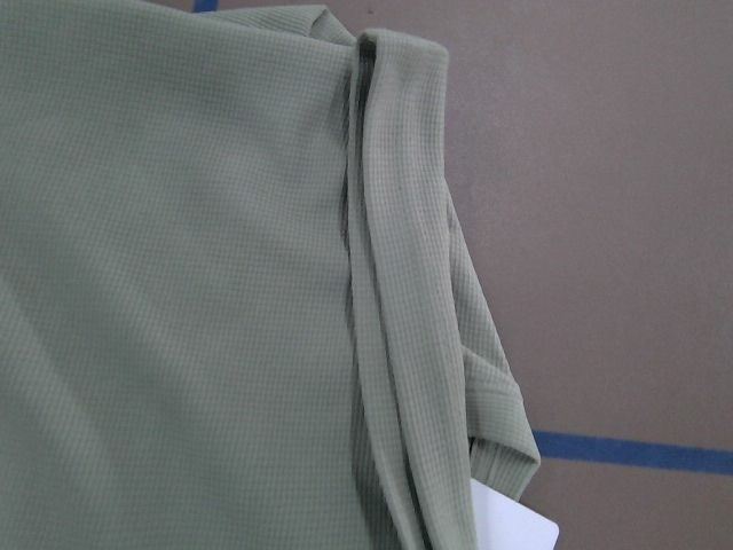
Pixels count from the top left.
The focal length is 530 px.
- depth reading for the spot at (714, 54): 27.7 centimeters.
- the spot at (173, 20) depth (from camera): 22.0 centimeters.
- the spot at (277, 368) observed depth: 20.3 centimeters.
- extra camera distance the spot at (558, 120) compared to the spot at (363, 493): 5.9 centimeters.
